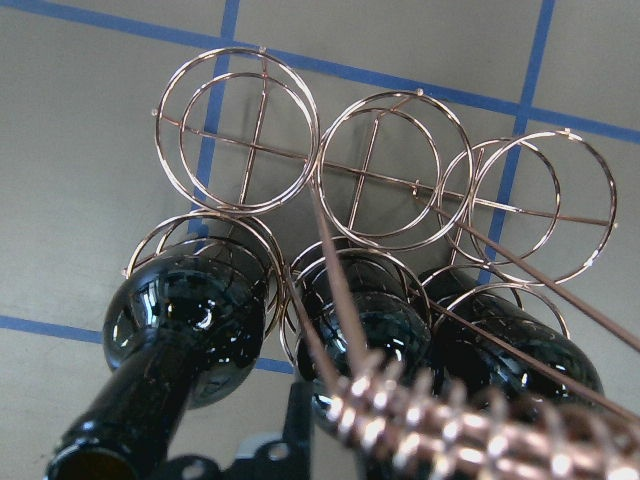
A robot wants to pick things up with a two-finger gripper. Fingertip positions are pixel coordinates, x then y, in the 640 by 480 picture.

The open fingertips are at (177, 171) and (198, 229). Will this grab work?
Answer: Yes

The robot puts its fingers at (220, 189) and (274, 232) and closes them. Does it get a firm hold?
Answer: No

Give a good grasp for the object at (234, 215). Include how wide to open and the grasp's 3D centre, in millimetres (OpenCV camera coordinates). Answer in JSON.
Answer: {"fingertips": [[160, 172], [193, 236]], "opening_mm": 46, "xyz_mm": [-97, -21, 301]}

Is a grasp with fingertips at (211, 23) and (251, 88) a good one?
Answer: Yes

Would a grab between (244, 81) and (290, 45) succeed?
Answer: Yes

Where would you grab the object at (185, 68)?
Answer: [[192, 51], [212, 81]]

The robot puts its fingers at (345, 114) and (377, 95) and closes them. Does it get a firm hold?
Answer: No

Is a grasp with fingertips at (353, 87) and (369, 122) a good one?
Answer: Yes

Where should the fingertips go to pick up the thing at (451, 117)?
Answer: [[422, 158], [485, 118]]

